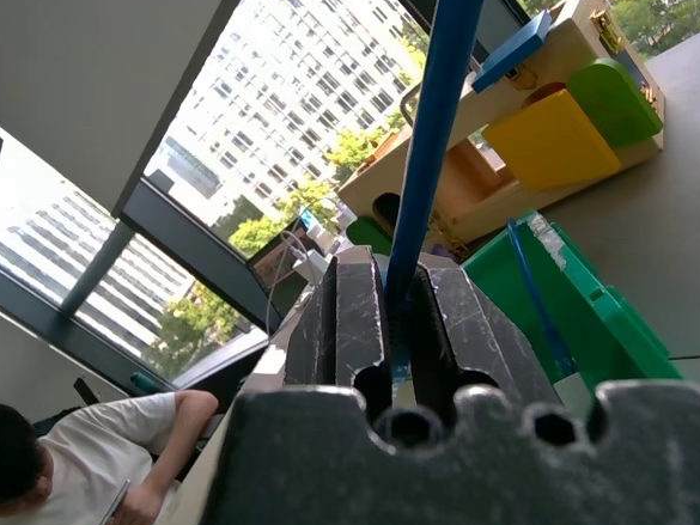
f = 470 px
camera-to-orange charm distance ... No orange charm visible.
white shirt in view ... Yes.
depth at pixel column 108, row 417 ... 116.0cm.
